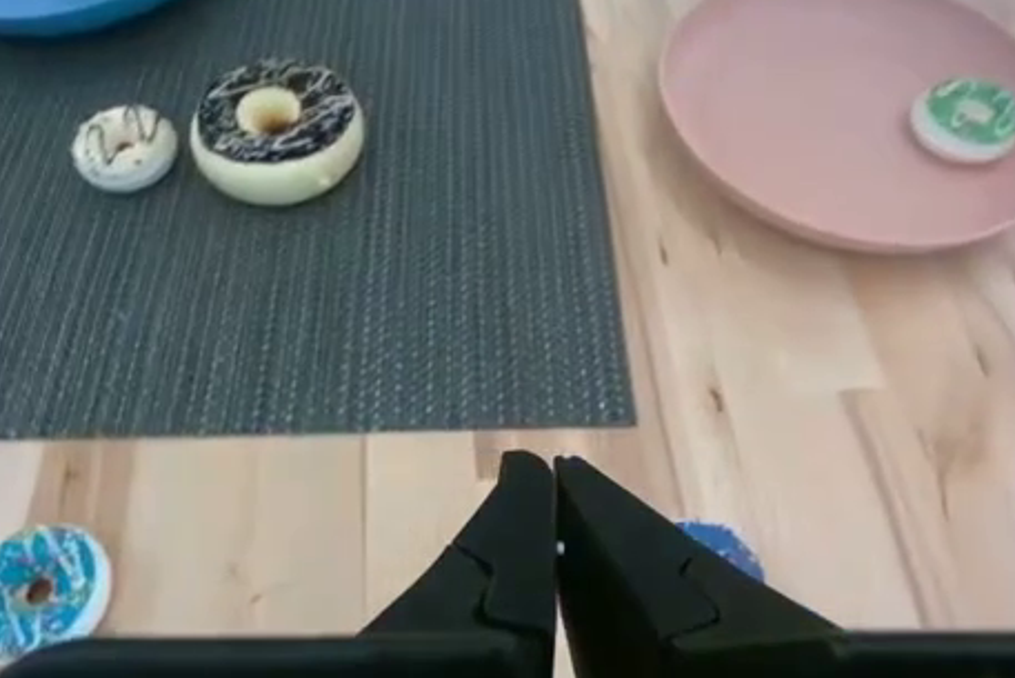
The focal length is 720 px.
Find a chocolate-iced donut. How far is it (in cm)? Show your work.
Pixel: (280, 127)
Edges: (192, 132), (363, 132)
Size in pixels = 363 - 192 = 171 px
Physical size ≈ 8.0 cm
Depth = focal length · physical size / size in pixels = 720 · 8.0 / 171 = 33.7 cm
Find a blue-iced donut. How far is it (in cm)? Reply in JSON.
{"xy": [38, 587], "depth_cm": 24.9}
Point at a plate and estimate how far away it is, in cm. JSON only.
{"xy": [807, 52], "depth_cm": 39.4}
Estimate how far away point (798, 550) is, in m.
0.269
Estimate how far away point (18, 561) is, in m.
0.253
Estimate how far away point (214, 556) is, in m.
0.271
